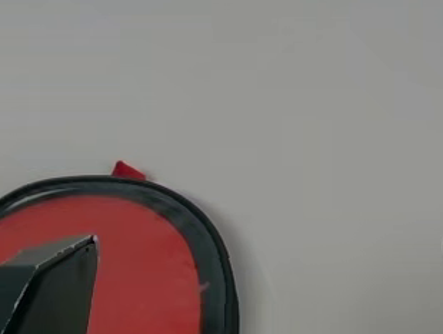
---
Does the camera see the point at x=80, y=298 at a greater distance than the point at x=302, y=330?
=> no
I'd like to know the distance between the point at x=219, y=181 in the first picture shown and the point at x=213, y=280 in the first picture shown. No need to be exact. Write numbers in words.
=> three inches
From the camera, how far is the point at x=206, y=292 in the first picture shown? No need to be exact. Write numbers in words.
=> eleven inches
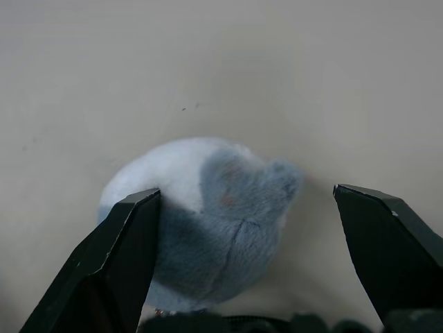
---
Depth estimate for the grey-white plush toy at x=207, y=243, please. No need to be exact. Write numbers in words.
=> three inches
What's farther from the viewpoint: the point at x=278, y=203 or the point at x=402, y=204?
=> the point at x=278, y=203
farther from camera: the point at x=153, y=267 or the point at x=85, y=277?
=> the point at x=153, y=267
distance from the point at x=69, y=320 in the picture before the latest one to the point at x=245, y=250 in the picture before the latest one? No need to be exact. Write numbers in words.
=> nine inches
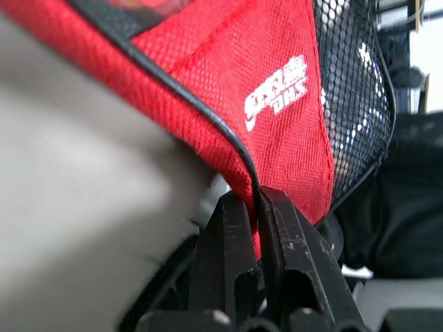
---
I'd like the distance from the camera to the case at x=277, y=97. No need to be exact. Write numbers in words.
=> five inches
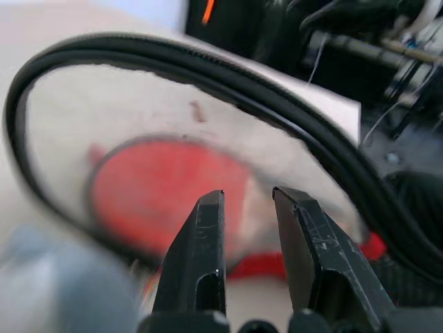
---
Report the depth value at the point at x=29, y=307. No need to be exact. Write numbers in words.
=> four inches
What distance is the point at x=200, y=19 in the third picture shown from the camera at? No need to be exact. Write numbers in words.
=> three inches
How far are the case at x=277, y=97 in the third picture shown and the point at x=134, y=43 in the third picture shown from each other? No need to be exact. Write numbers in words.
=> three inches
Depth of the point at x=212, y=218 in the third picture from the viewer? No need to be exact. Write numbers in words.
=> three inches
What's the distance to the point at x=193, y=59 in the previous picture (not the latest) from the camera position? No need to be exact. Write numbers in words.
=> three inches
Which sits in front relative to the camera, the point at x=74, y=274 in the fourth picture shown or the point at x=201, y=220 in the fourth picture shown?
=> the point at x=201, y=220 in the fourth picture shown
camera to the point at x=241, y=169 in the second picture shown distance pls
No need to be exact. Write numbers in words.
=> four inches
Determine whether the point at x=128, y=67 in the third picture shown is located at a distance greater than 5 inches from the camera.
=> no
